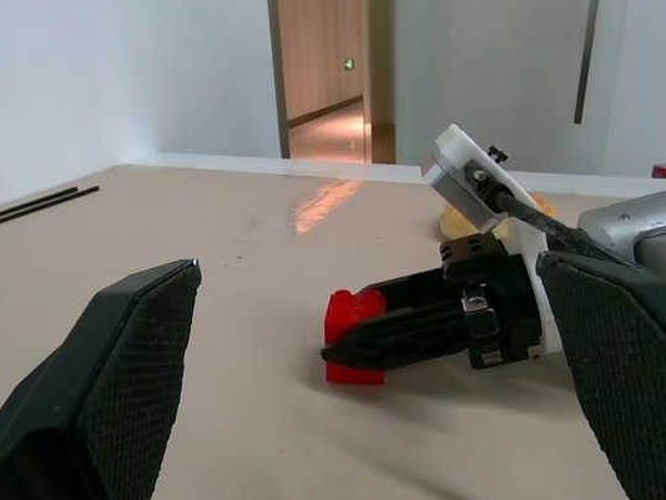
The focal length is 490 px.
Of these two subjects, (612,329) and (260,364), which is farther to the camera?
(260,364)

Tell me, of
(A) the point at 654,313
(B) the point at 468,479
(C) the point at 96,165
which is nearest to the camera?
(A) the point at 654,313

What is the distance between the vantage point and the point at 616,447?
76mm

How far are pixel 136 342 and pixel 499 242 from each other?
7.56 inches

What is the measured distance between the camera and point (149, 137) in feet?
2.695

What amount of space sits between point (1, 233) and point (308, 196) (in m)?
0.332

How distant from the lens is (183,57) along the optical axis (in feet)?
2.815

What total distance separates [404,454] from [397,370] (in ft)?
0.182

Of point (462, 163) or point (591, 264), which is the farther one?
point (462, 163)

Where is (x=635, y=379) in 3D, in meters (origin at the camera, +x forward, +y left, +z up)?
(0.071, -0.044, -0.019)

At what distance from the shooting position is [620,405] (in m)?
0.075

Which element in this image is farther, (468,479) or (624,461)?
(468,479)

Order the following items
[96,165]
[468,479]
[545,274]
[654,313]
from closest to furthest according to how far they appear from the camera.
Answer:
[654,313] → [545,274] → [468,479] → [96,165]

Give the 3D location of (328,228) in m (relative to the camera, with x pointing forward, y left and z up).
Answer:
(0.467, 0.004, 0.021)

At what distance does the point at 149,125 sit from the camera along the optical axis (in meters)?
0.818

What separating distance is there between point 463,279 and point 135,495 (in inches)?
6.86

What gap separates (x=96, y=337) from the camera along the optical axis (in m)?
0.067

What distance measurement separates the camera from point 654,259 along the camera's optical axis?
220 millimetres

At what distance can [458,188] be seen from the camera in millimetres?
214

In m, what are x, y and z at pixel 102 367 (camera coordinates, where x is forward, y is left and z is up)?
(0.062, 0.030, -0.015)

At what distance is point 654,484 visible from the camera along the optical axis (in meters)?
0.068

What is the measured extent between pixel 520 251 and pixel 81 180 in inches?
26.62

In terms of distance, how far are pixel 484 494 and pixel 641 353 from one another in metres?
0.149
